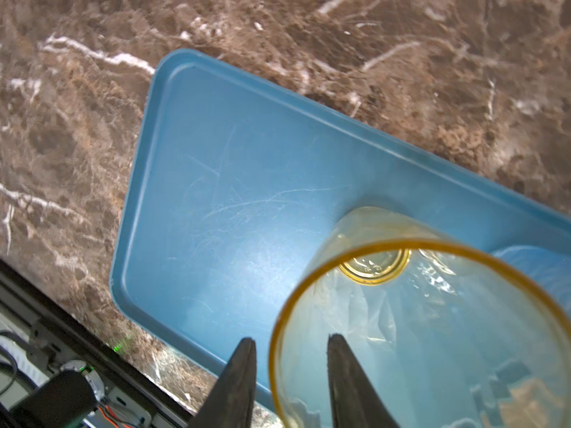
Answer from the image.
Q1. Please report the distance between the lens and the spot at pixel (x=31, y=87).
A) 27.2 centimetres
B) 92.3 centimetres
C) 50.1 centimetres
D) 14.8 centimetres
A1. A)

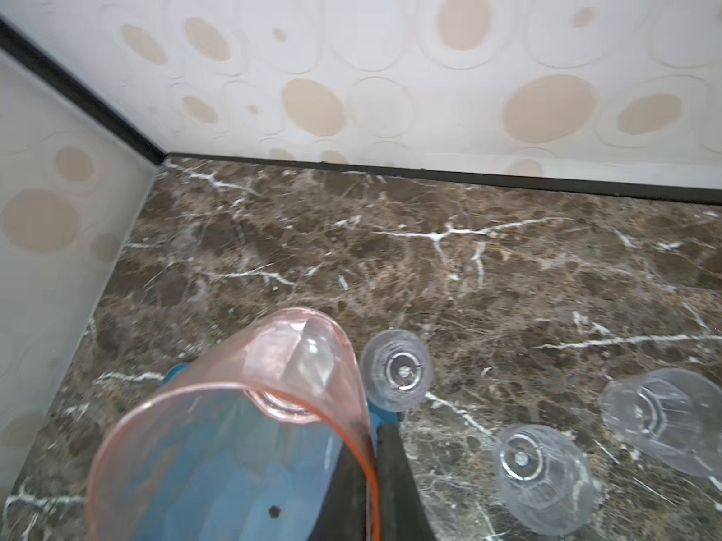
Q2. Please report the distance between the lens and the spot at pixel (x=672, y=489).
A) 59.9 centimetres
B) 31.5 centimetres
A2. B)

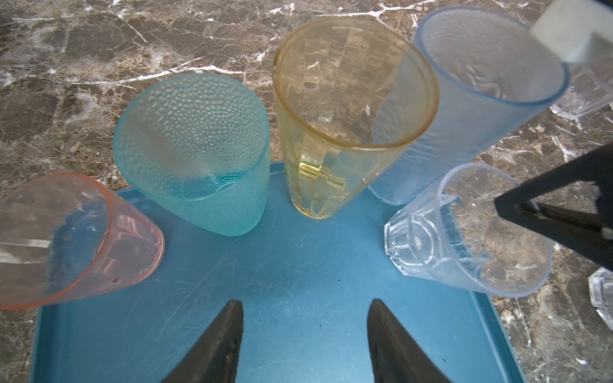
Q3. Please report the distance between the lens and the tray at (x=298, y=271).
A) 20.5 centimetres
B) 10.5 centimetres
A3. A)

